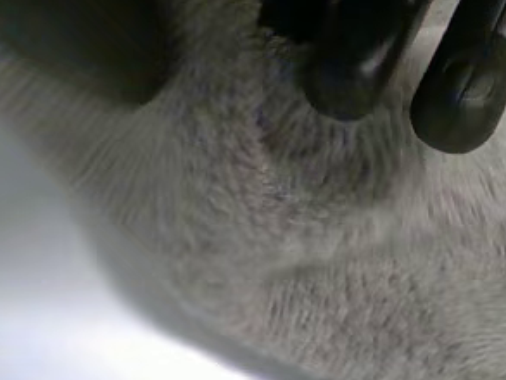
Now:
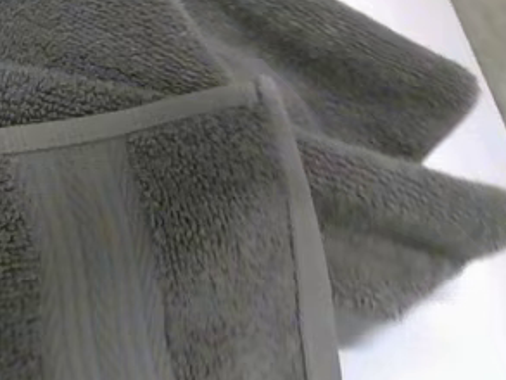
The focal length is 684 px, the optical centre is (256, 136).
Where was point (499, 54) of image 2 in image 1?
out of view
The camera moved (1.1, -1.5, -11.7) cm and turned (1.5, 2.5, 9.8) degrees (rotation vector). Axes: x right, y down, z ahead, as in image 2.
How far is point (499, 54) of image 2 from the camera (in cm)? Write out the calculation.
Match in image 1: out of view, so can't triangulate
Depth by eye ≈ 71.7 cm
